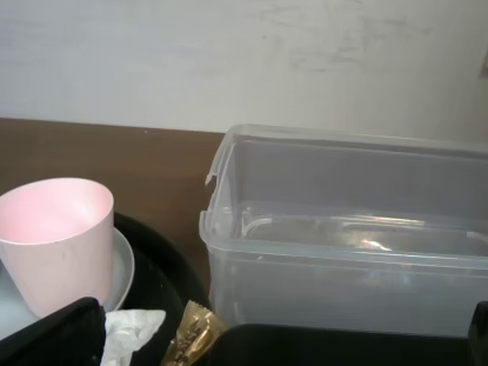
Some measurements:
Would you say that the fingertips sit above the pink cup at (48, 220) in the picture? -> No.
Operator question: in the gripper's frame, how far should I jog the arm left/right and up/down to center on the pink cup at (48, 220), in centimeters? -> The gripper should go 18.6 cm to the left and 8.1 cm down.
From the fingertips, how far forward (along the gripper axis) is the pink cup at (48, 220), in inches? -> 7.2 in more.
